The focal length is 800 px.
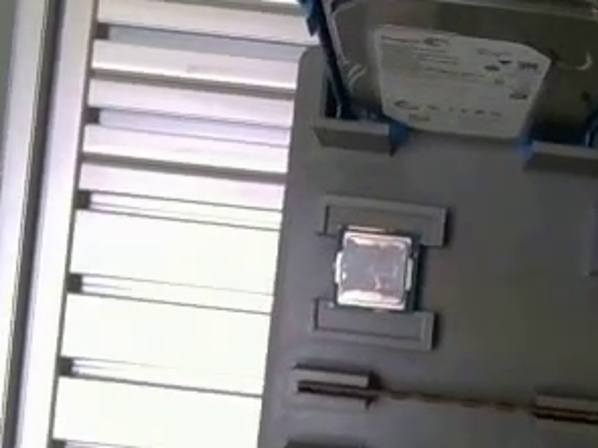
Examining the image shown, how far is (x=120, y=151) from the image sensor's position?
1.313 feet

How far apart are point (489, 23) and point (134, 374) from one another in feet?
0.782

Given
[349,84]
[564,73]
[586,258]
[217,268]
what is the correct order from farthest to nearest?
[217,268] > [586,258] > [349,84] > [564,73]

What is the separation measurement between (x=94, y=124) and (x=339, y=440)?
7.43 inches

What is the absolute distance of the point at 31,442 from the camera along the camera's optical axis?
1.278 feet

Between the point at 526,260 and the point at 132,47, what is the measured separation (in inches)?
8.25

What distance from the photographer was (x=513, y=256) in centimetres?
35.9

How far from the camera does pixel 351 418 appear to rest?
35.9cm

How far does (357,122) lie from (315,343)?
3.95 inches

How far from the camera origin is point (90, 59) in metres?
0.408

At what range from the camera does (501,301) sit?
35.7 cm

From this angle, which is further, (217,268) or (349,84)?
(217,268)

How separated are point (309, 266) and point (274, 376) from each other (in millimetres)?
53

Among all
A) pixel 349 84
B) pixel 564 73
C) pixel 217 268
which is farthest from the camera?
pixel 217 268

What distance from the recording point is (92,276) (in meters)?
0.397

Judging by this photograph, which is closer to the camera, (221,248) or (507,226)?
(507,226)

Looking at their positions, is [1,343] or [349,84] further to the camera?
[1,343]

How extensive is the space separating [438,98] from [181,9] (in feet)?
0.483

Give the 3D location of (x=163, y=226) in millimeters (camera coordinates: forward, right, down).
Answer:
(393, -62, 2)

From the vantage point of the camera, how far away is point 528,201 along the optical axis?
361 mm

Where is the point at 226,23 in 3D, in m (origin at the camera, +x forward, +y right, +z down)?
(0.400, -0.032, -0.093)

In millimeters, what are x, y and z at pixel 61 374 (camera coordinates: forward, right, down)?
(394, -111, 72)

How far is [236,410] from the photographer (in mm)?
377
